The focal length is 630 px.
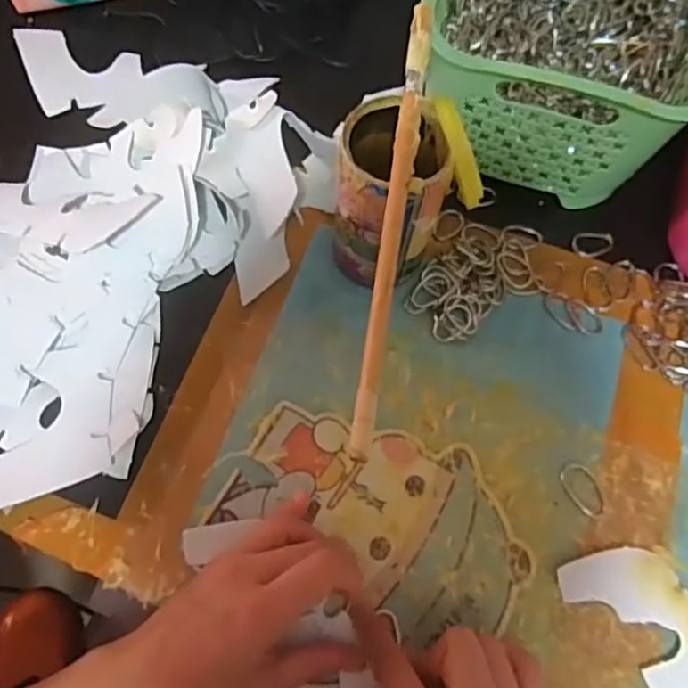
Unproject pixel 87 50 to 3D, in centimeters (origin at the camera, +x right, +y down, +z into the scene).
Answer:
(-22.0, -25.2, 51.5)

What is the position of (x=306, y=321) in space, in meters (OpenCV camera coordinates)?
(-0.027, -0.016, 0.432)

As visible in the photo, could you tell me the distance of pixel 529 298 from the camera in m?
0.45

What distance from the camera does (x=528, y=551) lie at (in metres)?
0.39

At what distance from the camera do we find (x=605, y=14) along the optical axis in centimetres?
49.0

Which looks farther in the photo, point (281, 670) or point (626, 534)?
point (626, 534)

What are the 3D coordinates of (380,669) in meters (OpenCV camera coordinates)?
(0.017, 0.164, 0.333)

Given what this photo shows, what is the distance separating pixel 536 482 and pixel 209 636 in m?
0.21

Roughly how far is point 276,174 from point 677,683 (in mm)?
370

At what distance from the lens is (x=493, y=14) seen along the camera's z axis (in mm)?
485

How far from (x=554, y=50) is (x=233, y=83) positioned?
251mm

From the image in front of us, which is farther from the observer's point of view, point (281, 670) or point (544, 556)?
point (544, 556)

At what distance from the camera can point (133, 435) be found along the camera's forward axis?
38.6 cm

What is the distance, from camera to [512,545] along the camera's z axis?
1.280ft

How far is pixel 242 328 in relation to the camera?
0.43 metres

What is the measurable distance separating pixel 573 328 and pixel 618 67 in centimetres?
20.1

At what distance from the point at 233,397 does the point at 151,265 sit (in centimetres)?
10.5

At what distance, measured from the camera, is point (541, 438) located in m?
0.41

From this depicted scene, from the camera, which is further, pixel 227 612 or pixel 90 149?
pixel 90 149

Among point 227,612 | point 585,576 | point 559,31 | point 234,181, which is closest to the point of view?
point 227,612

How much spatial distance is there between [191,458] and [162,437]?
24 mm

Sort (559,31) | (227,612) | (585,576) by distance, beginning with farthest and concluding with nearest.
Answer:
(559,31), (585,576), (227,612)

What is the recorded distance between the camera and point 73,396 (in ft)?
1.30
